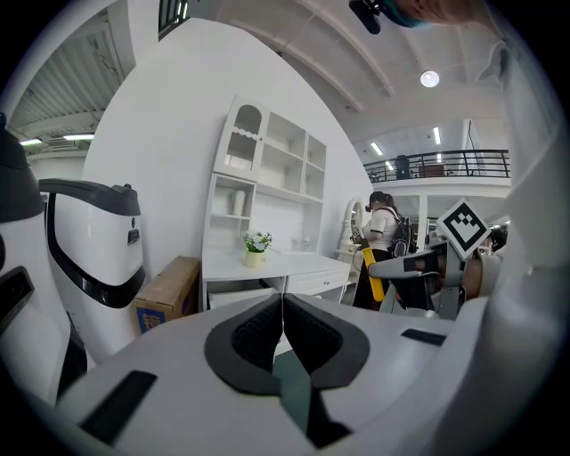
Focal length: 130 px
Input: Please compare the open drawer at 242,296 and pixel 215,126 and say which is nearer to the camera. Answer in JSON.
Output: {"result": "open drawer at 242,296"}
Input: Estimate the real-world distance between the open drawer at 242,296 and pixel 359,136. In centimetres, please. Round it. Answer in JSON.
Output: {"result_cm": 608}
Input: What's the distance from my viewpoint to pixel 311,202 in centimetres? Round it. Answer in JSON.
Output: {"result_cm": 131}
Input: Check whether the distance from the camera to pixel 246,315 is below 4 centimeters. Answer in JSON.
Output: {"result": false}
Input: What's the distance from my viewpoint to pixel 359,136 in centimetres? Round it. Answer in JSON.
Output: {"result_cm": 414}
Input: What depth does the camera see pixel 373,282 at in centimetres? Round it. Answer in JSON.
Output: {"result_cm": 18}
